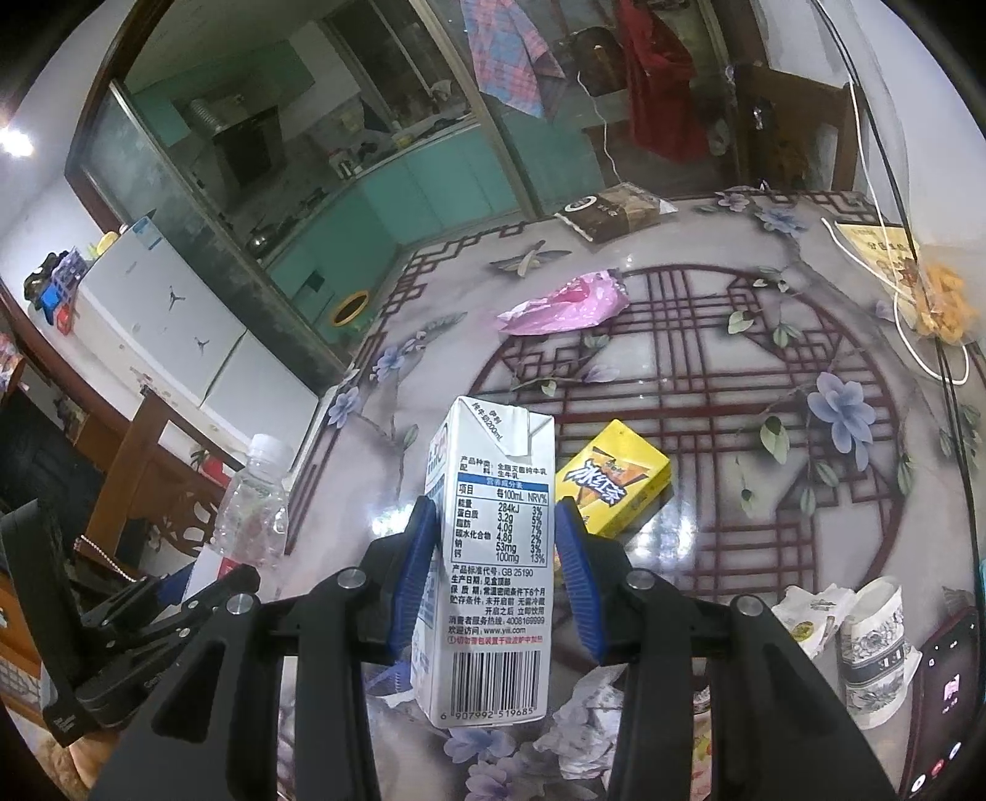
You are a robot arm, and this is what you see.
If the yellow tea carton located at (613, 474) were pushed to the pink wrapper, would it move closer to the viewer or farther from the viewer?
Answer:
Farther
Is the pink wrapper too wide to fit between gripper fingers opened all the way to 0.06 m?
Answer:
No
To bring the pink wrapper over to the yellow tea carton located at (613, 474), does the robot need to move it down or up in the image?
Answer:
Down
The yellow tea carton located at (613, 474) doesn't move, so does the brown packet have to travel farther from the camera or closer to the camera to get to it?
Answer:
Closer
Which is it for the white milk carton located at (493, 554) to reach the yellow tea carton located at (613, 474): farther from the camera, or closer to it?
Answer:
Farther
Considering only the image's vertical axis, to reach the brown packet, which way does the white milk carton located at (493, 554) need to move?
Answer:
Up
